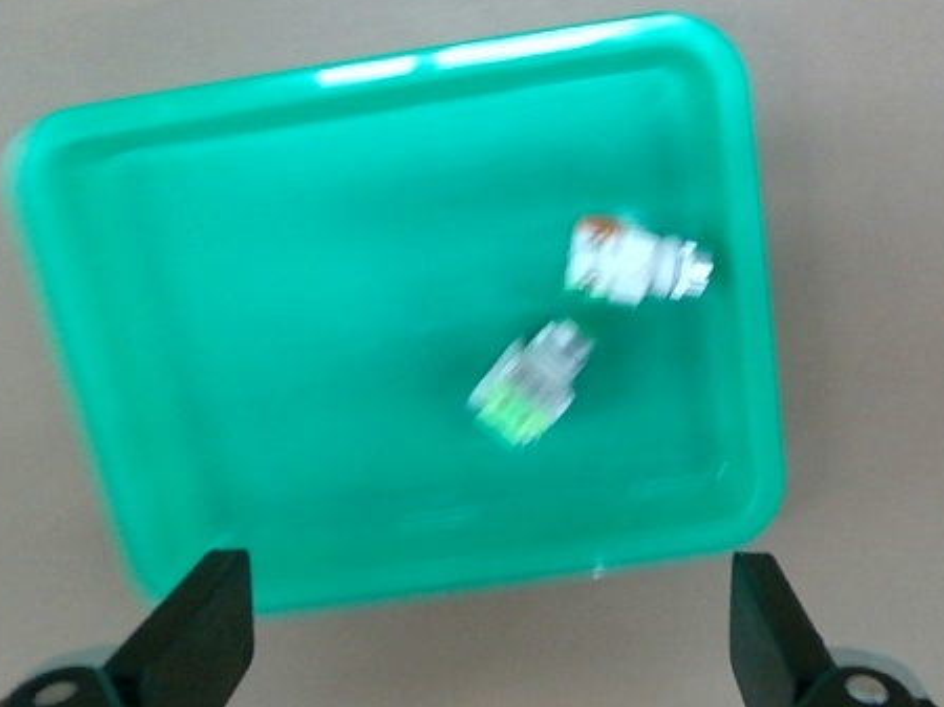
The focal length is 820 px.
[request] How far is the green tray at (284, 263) in front of your fingers, counting only the gripper's forward direction?
a. 240 mm
b. 124 mm
[reply] a
[request] Up or down, going by the wrist camera, to point the end effector at the green tray?
a. up
b. down
[reply] a
[request] How far apart sideways are the gripper tips and the green tray, and in what direction?
a. right by 119 mm
b. left by 119 mm
[reply] b
